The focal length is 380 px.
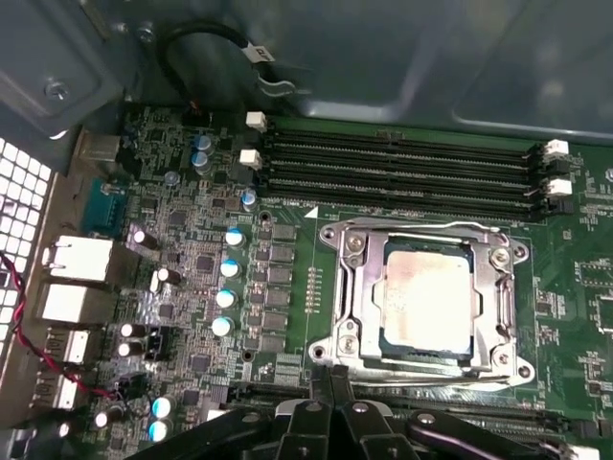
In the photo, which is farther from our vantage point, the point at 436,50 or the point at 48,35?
the point at 436,50

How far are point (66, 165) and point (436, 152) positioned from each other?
17.7 centimetres

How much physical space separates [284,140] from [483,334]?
0.135 meters

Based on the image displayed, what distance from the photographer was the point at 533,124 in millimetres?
195

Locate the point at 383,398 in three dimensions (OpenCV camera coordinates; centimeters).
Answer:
(3.5, 7.3, 17.0)

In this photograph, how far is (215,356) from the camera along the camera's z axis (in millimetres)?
176

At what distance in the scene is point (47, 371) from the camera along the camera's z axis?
0.159 meters

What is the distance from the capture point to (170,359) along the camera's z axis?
0.175m

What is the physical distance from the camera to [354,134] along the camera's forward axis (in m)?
0.202

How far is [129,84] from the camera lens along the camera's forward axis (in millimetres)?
158

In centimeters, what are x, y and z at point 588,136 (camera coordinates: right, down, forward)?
(15.1, -5.2, 19.9)

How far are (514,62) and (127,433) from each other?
232mm

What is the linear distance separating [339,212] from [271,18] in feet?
0.301

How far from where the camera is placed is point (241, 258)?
187mm

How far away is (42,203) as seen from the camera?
0.501ft

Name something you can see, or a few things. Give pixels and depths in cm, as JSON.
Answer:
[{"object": "metal-framed socket", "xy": [349, 279], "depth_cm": 18.1}, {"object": "green motherboard", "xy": [286, 216], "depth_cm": 19.3}]

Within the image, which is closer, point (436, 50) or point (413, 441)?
point (413, 441)

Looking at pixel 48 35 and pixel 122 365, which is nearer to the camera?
pixel 48 35
